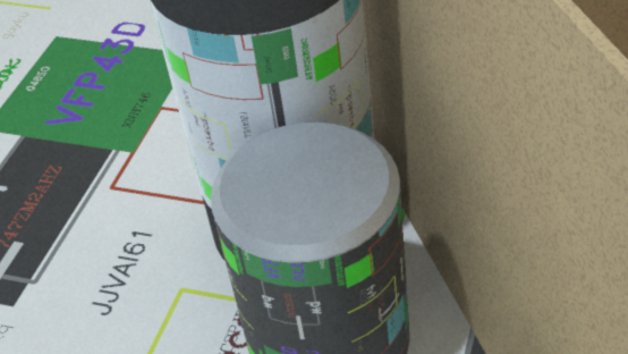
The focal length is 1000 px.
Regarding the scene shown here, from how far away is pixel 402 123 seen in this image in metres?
0.469

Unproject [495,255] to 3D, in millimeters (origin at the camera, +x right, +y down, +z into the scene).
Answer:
(73, 31, 396)

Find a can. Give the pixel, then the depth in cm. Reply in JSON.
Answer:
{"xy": [316, 261], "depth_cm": 36.8}

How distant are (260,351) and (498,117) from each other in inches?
5.99

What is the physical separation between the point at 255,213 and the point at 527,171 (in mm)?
106

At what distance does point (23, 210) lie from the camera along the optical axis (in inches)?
21.68

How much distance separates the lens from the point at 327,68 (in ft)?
1.341

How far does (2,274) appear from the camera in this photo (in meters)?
0.521

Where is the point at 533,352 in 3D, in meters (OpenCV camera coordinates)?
(0.086, 0.069, 0.389)

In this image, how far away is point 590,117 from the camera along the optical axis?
0.276 metres

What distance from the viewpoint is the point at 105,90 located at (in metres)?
0.615

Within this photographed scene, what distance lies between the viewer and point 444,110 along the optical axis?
15.79 inches

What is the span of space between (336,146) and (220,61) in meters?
0.057

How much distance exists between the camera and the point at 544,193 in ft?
1.069
